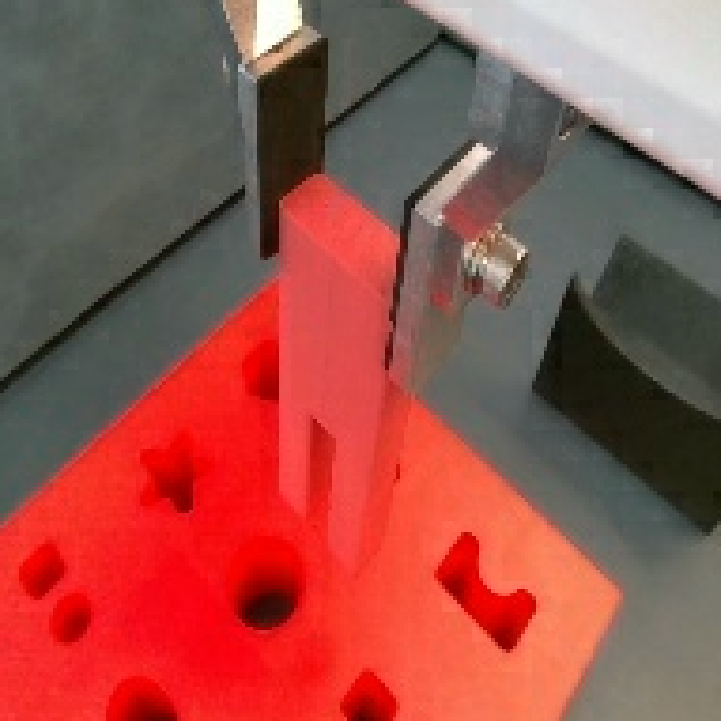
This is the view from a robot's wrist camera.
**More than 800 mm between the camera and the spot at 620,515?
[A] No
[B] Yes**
[A]

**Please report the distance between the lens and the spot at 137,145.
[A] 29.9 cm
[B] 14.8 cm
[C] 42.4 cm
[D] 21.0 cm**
[C]

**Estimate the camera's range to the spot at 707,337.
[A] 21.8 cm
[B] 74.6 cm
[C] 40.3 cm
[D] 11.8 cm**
[C]

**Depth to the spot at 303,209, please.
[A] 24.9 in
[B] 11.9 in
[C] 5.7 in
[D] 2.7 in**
[C]

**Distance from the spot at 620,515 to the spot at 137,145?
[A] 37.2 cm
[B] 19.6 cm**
[A]

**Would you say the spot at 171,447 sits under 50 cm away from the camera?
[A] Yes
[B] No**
[A]

